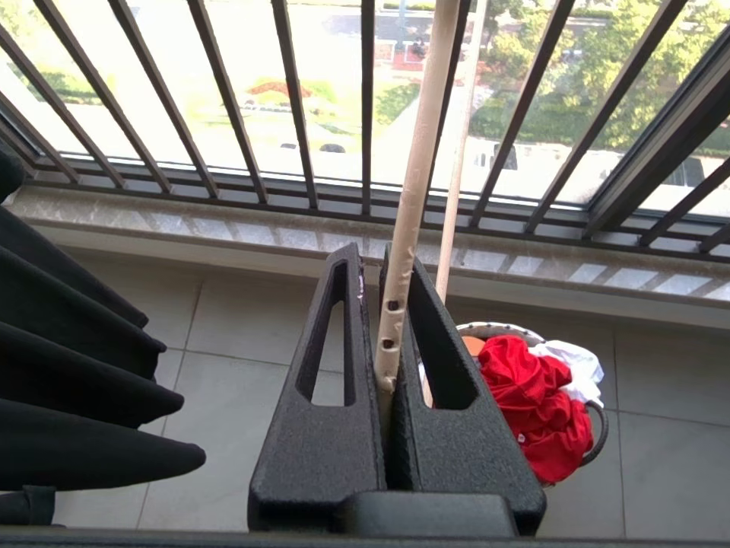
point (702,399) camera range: 1.35 m
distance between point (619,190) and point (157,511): 1.36 m
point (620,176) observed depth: 1.07 m
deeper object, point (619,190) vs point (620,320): Point (620,320)
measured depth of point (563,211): 1.21 m
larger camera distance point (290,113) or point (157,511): Point (157,511)
